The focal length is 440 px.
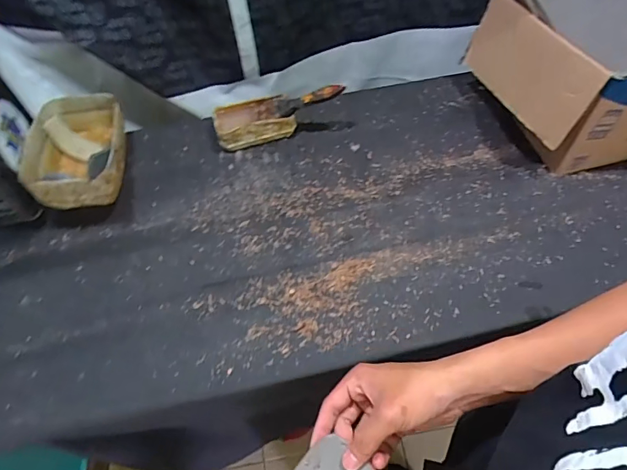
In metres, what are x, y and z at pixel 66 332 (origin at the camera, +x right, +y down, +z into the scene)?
(-0.311, 0.123, 0.550)

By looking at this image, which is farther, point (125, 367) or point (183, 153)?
point (183, 153)

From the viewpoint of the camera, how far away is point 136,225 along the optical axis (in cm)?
66.7

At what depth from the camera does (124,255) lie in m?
0.612

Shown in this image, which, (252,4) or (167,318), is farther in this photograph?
(252,4)

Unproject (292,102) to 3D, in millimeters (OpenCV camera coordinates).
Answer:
(-33, -205, 672)

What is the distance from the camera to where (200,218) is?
0.663m

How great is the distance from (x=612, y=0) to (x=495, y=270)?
0.352 metres

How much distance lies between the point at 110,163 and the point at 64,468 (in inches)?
19.57

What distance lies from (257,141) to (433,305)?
1.194 feet

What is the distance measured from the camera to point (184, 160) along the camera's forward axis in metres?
0.695

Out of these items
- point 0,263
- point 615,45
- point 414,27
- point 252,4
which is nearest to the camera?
point 615,45

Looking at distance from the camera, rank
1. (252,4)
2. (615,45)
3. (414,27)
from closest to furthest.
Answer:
(615,45) < (252,4) < (414,27)

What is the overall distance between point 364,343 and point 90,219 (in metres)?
0.454

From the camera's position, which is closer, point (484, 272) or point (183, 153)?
point (484, 272)

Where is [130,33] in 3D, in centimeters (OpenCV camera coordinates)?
(-30.5, -33.6, 72.7)

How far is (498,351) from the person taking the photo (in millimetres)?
390

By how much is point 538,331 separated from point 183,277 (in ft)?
1.379

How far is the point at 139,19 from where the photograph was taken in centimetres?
72.1

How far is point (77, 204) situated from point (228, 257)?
234mm

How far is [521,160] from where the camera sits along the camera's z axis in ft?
2.326

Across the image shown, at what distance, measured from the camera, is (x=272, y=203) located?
2.224ft

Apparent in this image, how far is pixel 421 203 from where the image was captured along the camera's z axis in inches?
25.26
